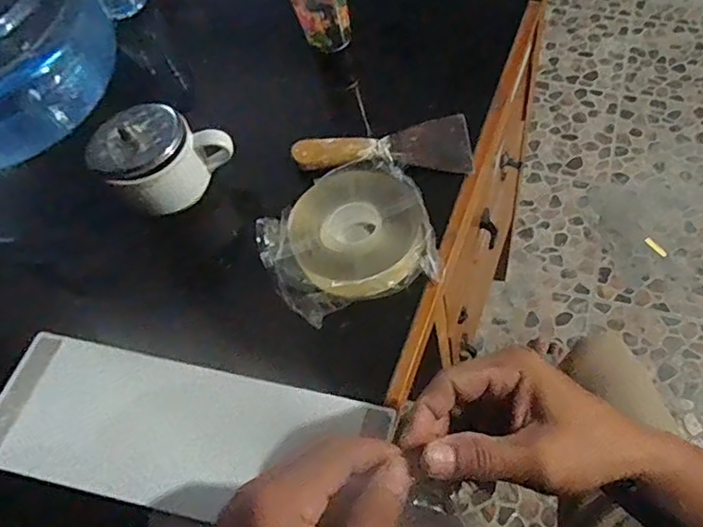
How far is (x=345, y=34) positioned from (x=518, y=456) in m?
0.44

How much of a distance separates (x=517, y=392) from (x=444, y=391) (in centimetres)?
4.1

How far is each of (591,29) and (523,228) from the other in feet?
2.57

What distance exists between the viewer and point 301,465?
0.27 m

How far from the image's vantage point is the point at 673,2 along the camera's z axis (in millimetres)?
1595

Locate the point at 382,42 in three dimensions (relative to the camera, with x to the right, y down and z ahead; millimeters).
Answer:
(41, -263, 652)

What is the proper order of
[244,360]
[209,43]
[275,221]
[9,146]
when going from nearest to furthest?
1. [275,221]
2. [9,146]
3. [209,43]
4. [244,360]

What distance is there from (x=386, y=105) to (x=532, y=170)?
0.84 meters

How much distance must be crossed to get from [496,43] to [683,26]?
137.0 cm

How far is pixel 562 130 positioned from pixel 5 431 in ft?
4.53

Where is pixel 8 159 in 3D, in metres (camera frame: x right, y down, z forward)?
(-0.338, -0.106, 0.628)

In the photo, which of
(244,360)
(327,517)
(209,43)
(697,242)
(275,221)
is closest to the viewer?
(327,517)

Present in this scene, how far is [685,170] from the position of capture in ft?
4.28

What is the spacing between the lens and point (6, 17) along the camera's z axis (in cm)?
54.5

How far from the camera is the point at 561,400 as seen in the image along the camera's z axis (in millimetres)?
287

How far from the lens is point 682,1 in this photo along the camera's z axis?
1.59m

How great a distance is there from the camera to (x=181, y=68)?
78.1cm

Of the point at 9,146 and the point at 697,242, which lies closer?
the point at 9,146

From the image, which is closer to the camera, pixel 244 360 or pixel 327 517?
pixel 327 517

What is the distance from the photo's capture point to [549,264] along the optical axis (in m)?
1.24

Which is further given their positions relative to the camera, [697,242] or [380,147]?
[697,242]

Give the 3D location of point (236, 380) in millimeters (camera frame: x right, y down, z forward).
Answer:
(-83, 89, 440)

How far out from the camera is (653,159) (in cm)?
133.5
